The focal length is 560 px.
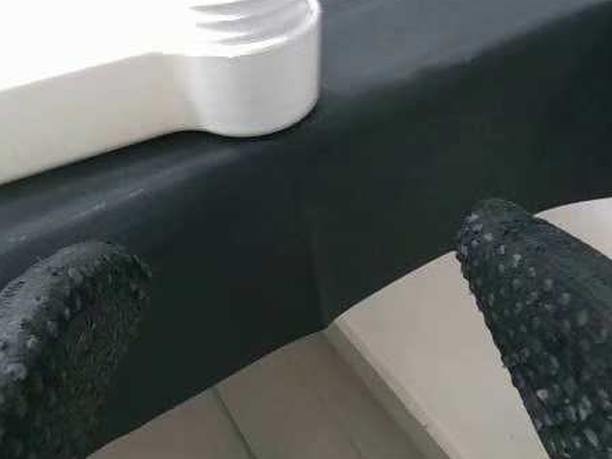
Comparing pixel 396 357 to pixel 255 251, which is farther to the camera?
pixel 396 357

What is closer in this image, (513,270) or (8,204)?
(513,270)

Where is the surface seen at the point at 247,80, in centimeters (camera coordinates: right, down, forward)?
(-2.2, -5.6, 20.8)

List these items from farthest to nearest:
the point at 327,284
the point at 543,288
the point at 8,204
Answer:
the point at 327,284 > the point at 8,204 > the point at 543,288

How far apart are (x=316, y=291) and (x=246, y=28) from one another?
0.387 feet

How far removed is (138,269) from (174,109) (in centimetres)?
13.3

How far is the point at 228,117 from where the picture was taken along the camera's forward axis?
0.22 metres

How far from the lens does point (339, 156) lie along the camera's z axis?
232mm

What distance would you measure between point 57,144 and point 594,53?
0.837 feet

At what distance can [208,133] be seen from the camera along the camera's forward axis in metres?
0.23

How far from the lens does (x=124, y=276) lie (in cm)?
9.0

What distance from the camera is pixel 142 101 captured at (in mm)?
212

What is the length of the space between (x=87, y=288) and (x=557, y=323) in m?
0.06

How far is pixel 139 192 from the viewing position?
0.652ft

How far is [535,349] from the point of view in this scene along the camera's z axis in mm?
81

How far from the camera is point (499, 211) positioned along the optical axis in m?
0.10

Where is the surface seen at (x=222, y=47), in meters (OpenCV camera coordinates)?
(-0.031, -0.068, 0.204)

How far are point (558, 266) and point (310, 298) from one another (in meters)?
0.18

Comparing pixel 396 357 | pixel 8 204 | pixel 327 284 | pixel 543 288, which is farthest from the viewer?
pixel 396 357

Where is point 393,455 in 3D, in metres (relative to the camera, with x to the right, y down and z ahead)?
(0.126, 0.329, 0.834)

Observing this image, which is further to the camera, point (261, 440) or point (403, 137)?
point (261, 440)

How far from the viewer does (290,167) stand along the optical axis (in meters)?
0.22

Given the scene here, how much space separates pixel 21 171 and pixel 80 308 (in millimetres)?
160
